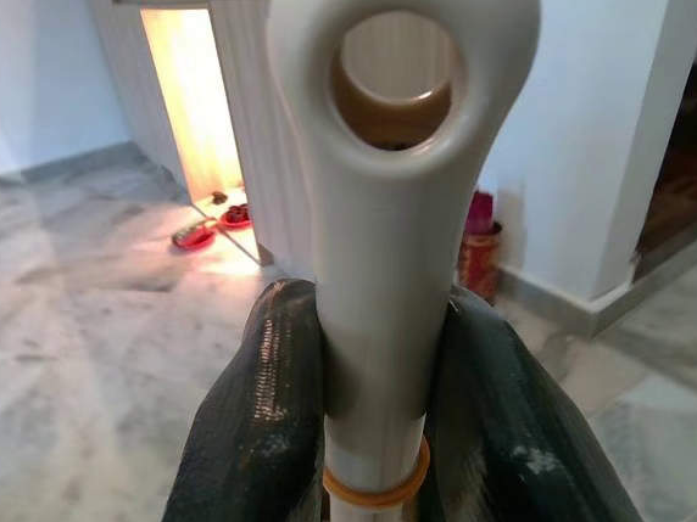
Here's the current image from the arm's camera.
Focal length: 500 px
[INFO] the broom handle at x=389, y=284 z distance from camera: 7 centimeters
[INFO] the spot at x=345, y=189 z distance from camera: 6 centimeters
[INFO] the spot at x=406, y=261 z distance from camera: 7 centimeters
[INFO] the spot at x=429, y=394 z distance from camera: 9 centimeters
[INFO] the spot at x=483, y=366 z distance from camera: 7 centimeters
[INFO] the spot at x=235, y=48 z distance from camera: 112 centimeters
